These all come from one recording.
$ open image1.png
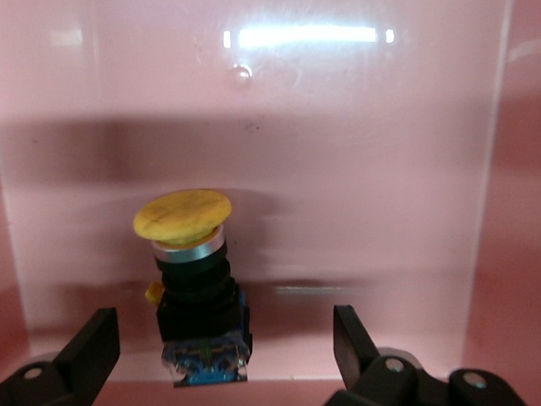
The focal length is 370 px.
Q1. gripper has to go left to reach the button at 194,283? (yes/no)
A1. Yes.

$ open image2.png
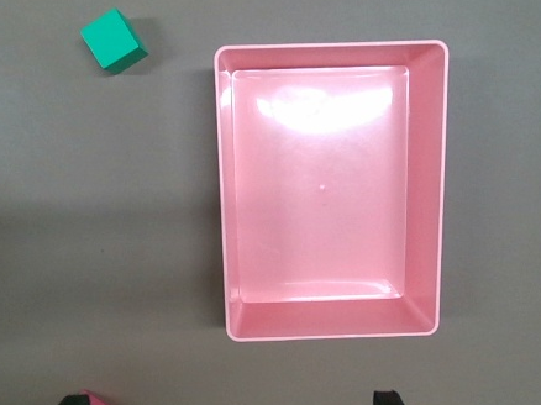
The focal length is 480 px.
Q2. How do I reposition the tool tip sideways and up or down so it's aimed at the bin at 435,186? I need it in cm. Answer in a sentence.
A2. Slide 20.3 cm right and 6.0 cm up.

